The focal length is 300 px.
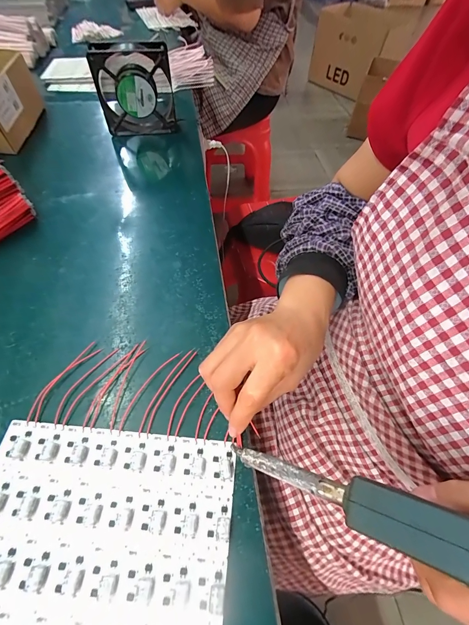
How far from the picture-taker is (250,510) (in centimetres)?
23.9

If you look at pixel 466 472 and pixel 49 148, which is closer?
pixel 466 472

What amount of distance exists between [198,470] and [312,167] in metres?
2.01

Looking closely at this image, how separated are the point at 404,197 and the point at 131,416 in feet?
0.93

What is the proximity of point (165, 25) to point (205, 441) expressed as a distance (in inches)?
45.10

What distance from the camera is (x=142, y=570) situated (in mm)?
216

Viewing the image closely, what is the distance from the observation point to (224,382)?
0.24 metres

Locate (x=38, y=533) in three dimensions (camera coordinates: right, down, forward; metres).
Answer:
(-0.148, 0.168, 0.226)

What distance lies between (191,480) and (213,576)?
64 mm

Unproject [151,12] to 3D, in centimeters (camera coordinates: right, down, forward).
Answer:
(-25.1, -90.9, 90.2)

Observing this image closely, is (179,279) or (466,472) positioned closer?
(466,472)

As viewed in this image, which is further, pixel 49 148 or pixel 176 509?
pixel 49 148

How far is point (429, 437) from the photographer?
206mm

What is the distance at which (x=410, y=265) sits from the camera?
19.3cm

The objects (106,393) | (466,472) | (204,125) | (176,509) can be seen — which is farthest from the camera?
(204,125)

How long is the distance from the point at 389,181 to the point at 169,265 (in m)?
0.26

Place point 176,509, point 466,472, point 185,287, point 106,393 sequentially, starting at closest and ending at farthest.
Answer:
point 466,472 → point 176,509 → point 106,393 → point 185,287

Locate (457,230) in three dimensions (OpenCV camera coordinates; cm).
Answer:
(13.0, -4.8, 17.4)

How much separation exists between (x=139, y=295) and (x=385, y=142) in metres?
0.29

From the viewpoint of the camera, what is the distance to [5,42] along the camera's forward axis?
661mm

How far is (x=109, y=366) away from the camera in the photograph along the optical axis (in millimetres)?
302

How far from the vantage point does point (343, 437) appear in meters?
0.29

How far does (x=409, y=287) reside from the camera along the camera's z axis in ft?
0.64
